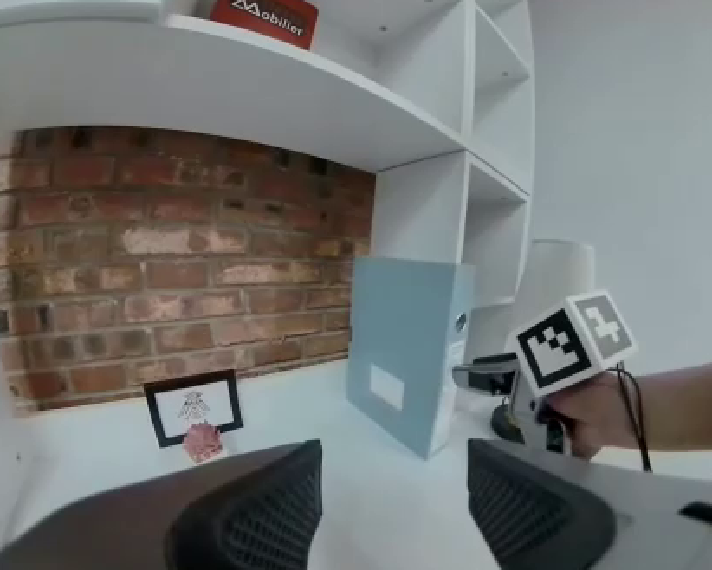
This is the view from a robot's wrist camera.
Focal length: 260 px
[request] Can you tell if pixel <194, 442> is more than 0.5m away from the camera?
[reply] no
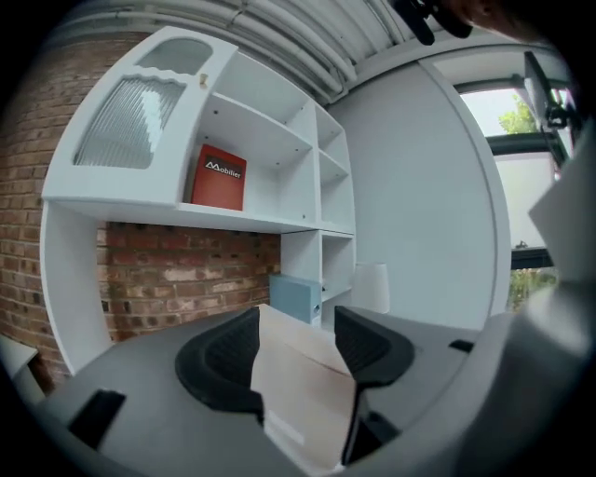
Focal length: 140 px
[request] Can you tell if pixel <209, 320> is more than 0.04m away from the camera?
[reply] yes
